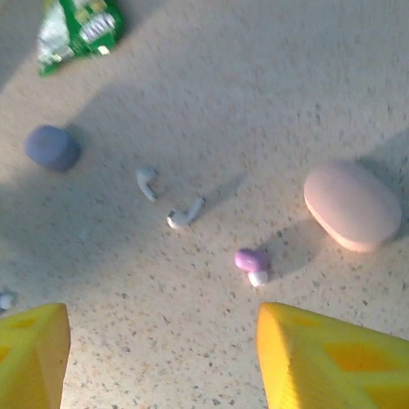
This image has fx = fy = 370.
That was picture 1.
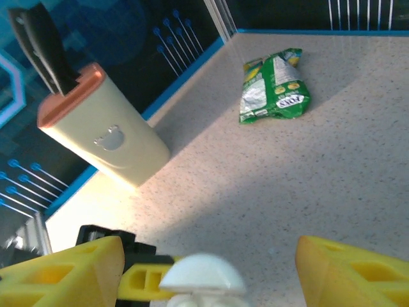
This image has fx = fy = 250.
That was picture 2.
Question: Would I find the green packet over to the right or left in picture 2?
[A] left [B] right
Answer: B

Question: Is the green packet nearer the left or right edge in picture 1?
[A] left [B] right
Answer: A

